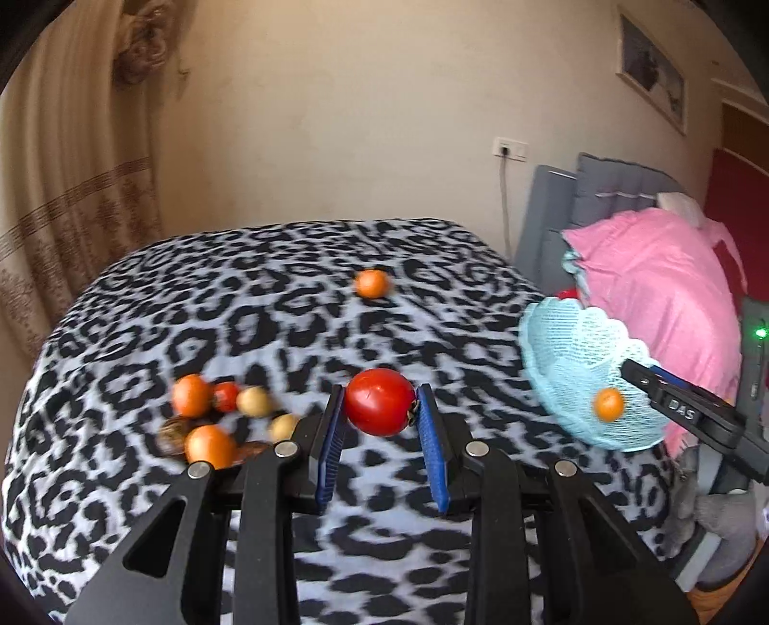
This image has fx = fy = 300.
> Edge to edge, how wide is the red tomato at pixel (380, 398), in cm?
2.5 cm
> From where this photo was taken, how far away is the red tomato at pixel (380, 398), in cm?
10.5 cm
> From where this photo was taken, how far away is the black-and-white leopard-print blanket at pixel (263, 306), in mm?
334 mm
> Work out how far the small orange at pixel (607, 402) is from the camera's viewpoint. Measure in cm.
22.7 cm
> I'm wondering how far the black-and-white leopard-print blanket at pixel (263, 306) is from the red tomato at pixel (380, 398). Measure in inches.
10.7 in
